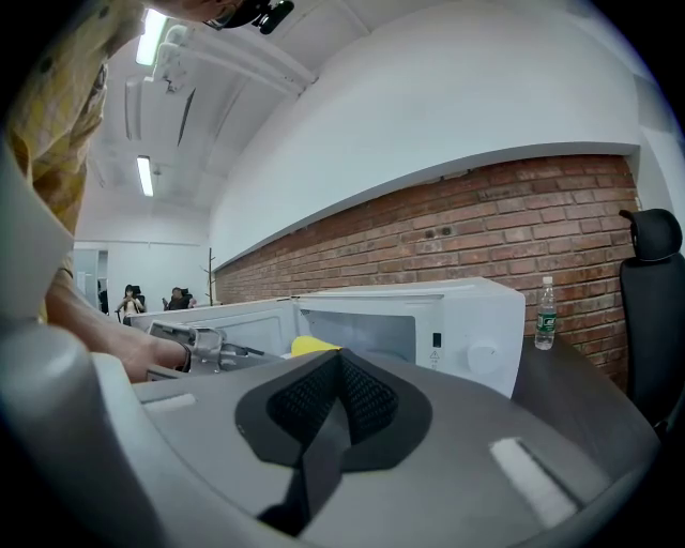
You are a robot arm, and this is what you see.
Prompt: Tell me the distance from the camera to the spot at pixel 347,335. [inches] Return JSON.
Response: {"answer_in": 22.5}

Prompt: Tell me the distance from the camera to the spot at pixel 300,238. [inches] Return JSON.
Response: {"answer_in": 45.7}

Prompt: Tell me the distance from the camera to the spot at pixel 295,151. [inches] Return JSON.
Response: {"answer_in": 39.7}

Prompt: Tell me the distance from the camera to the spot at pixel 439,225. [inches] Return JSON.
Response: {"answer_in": 24.3}

